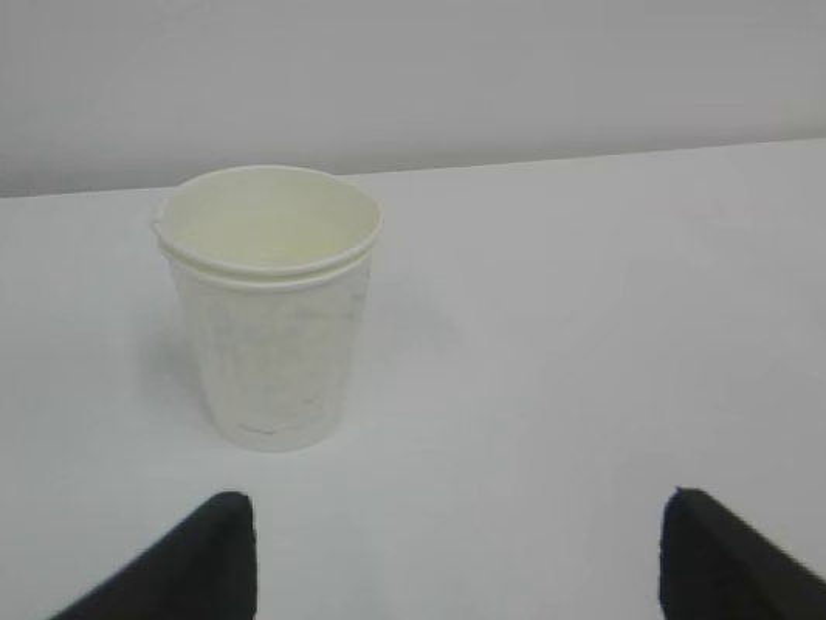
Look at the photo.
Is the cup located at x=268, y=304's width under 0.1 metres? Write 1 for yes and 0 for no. 1
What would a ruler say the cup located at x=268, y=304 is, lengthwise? Estimated 101 millimetres.
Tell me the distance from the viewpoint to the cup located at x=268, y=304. About 234 millimetres.
